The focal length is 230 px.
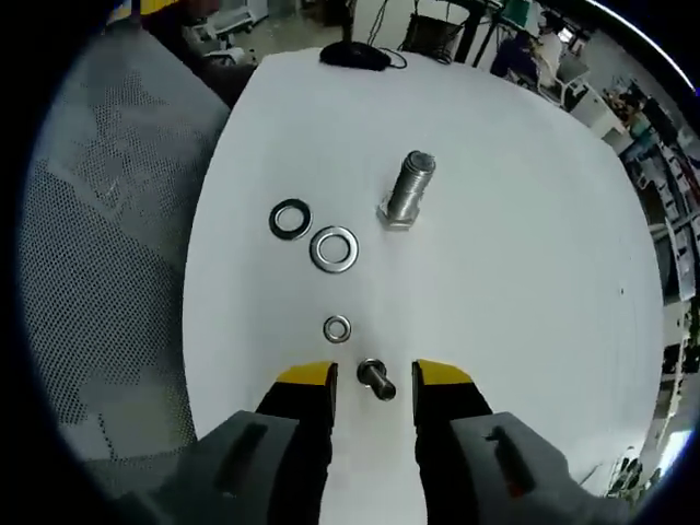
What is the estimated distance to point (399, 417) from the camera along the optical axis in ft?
0.470

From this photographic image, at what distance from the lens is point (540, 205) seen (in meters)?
0.222

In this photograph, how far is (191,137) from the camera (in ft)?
0.582

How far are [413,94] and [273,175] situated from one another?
0.737 ft

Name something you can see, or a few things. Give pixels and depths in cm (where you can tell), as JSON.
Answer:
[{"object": "bright washer", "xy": [334, 248], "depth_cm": 17.6}, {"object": "white table", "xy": [524, 273], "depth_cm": 19.0}, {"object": "small washer", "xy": [336, 329], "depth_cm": 15.9}, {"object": "dark washer", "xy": [290, 218], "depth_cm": 18.0}, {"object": "small bolt", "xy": [375, 378]}, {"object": "mesh chair", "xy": [104, 253]}]

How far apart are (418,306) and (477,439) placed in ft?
0.413

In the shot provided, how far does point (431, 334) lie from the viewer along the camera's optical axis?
165 mm

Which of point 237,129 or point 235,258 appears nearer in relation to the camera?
point 235,258

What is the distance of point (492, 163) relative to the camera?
0.751 feet

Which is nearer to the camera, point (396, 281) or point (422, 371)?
point (422, 371)

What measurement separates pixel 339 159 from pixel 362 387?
197mm

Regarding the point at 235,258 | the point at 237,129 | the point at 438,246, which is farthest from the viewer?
the point at 237,129

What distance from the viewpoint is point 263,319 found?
0.506 feet

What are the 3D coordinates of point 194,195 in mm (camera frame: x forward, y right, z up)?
(191, -184, 72)

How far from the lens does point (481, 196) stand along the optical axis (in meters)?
0.210

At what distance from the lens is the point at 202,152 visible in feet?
0.650

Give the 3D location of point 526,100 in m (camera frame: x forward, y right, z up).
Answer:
(0.329, 0.367, 0.369)

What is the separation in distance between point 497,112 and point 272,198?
1.198ft
